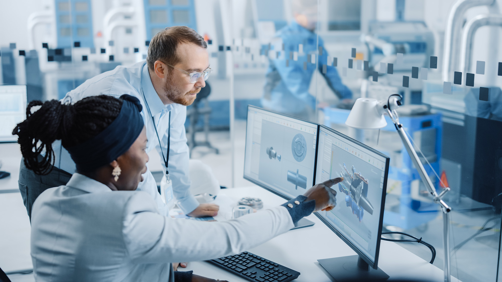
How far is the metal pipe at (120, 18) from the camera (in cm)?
365.2
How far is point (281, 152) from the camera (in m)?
1.608
